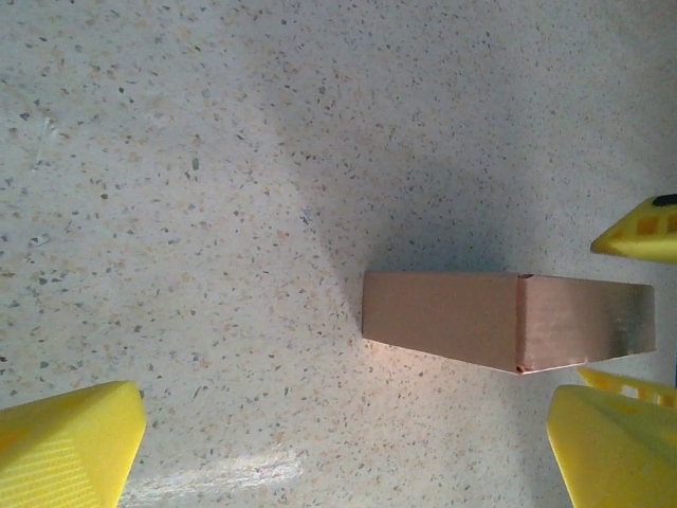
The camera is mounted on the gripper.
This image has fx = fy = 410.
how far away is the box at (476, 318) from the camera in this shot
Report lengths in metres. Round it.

Its depth is about 0.18 metres.

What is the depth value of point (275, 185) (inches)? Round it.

About 8 inches from the camera.

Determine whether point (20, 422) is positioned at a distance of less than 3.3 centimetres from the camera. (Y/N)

N.

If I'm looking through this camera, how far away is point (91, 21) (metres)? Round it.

Roughly 0.17 metres from the viewpoint.

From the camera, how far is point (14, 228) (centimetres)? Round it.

Roughly 15 centimetres from the viewpoint.

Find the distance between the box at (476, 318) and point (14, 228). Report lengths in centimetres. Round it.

Looks like 19 centimetres.

